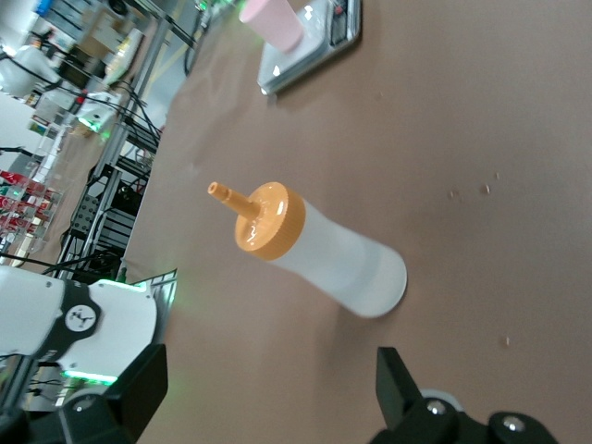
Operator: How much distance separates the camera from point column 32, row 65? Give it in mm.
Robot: 1485 millimeters.
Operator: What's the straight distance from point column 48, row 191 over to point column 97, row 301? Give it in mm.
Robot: 1404 millimeters.
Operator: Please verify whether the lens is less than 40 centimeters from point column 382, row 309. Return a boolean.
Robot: True
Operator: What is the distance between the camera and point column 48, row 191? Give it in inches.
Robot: 64.4 inches.
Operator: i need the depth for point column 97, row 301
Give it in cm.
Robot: 54.7 centimeters.
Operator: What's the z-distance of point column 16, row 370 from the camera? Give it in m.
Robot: 1.104 meters.
